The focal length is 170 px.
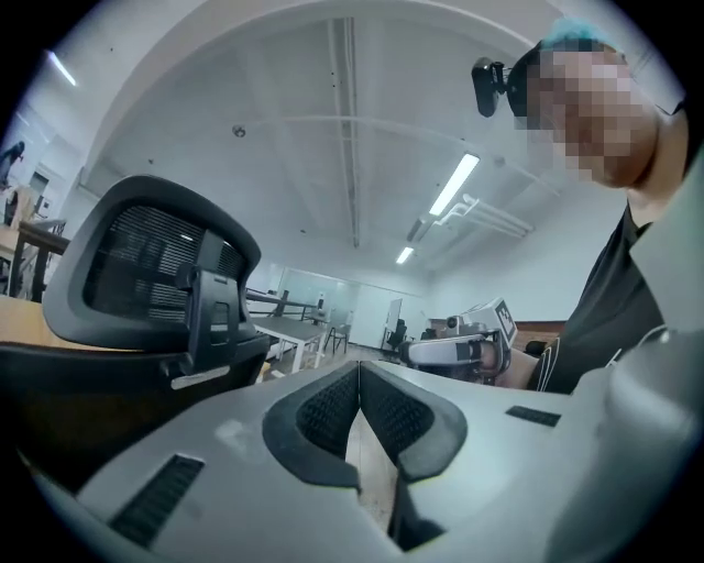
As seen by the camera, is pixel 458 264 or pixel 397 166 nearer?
pixel 397 166

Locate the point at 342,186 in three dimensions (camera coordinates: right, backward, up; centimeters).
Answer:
(-23.6, -306.0, 188.8)

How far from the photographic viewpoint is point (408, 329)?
17.135ft

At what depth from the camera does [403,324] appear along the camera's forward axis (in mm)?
5049

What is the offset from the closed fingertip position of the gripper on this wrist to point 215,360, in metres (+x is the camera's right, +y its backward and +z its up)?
(-0.170, -0.039, -0.039)

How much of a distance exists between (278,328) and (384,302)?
409.7 centimetres

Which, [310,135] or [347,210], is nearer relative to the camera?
[310,135]

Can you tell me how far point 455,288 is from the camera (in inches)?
150.32

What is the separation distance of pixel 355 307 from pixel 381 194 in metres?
3.614

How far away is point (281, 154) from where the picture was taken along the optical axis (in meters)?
2.407

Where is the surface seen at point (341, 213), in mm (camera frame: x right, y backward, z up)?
(-327, -4032, 1694)

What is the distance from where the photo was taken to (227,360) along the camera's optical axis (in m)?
0.167

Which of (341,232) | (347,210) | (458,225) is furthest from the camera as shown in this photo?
(341,232)

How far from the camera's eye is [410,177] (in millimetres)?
2411

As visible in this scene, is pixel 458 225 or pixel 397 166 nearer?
pixel 397 166

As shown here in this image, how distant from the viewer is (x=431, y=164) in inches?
79.91

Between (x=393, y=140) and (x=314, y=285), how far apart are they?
4.726 metres

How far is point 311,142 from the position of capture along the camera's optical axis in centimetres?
212.5

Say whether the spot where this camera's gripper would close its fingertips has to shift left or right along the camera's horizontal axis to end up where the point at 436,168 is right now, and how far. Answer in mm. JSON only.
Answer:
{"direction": "right", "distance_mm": 1217}

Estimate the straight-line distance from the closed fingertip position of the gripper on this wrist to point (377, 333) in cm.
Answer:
549.8

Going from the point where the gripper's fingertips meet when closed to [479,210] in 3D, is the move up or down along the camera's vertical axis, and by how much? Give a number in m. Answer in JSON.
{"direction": "up", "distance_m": 1.015}

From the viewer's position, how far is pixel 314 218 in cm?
449.3

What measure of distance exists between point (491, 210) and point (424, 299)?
12.867 feet

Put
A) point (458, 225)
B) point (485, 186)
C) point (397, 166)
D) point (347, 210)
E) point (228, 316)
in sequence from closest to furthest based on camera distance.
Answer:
1. point (228, 316)
2. point (485, 186)
3. point (397, 166)
4. point (458, 225)
5. point (347, 210)

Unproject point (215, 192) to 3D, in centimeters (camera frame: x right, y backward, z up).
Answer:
(-372.2, -336.3, 234.6)

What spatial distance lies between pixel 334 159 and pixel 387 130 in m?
1.060

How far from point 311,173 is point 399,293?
427.4 cm
